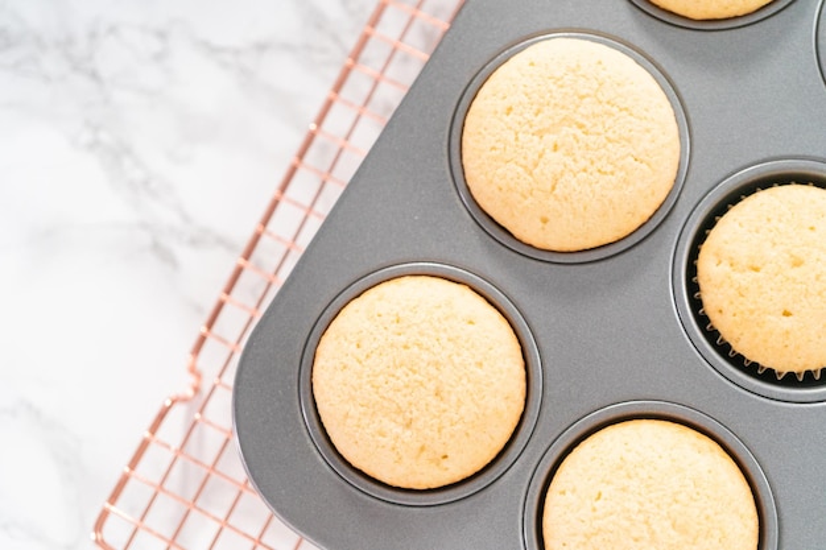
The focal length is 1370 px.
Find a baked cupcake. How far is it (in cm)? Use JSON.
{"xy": [569, 145], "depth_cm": 41.0}
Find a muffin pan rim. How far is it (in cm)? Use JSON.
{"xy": [507, 449], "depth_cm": 41.4}
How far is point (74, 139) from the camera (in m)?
0.51
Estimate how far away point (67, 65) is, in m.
0.51
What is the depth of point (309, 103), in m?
0.51
